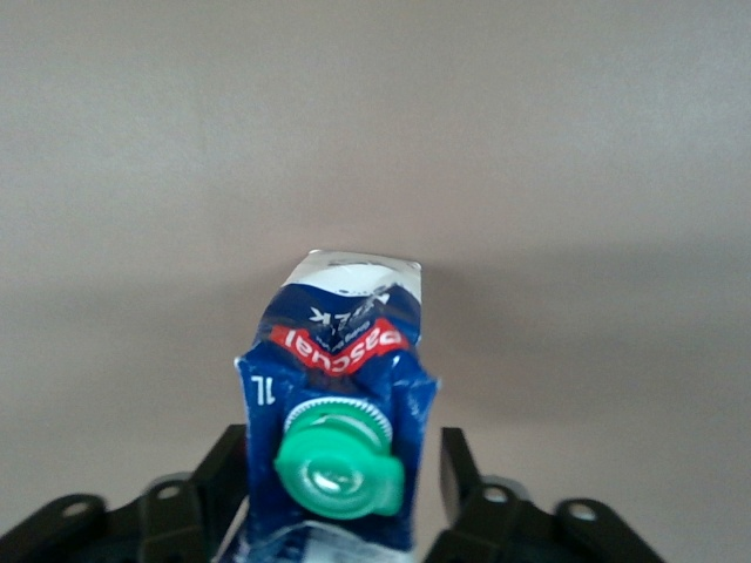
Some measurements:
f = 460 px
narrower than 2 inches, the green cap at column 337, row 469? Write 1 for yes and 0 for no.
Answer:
1
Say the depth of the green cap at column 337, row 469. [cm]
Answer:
12.0 centimetres.
